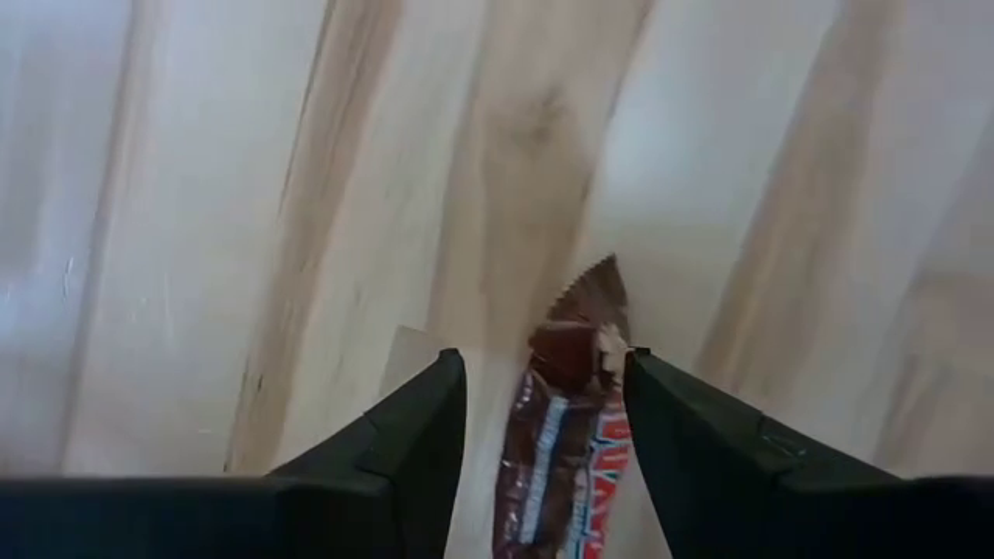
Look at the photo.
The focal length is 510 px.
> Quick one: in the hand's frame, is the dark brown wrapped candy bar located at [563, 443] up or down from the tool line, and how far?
down 2.6 cm
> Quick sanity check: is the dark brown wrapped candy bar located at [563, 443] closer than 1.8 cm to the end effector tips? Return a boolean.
false
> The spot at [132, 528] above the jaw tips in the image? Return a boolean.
false
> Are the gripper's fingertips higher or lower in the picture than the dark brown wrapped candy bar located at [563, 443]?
higher
